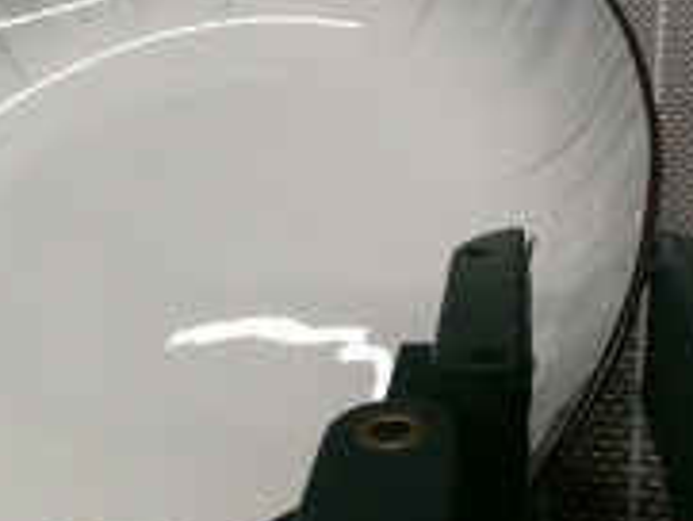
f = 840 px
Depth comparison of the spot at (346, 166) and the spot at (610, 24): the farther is the spot at (346, 166).
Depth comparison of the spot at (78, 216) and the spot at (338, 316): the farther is the spot at (78, 216).
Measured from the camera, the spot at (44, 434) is 148 mm away.
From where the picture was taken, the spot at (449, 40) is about 169 mm away.
